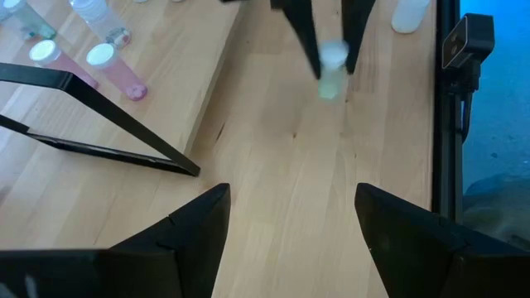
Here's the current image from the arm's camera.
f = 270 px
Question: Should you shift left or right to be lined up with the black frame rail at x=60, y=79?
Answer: left

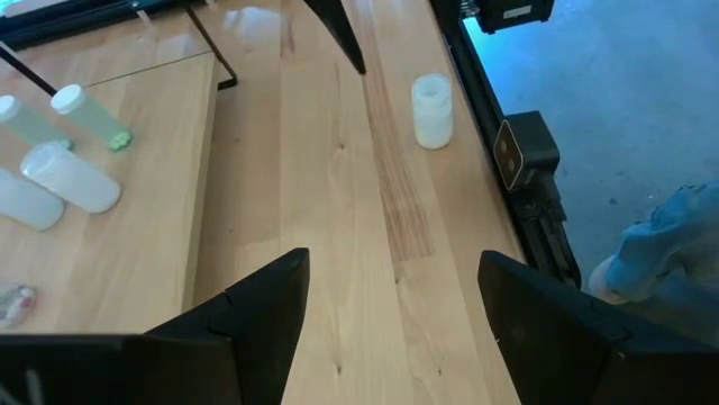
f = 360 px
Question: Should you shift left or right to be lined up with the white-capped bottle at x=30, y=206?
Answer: left

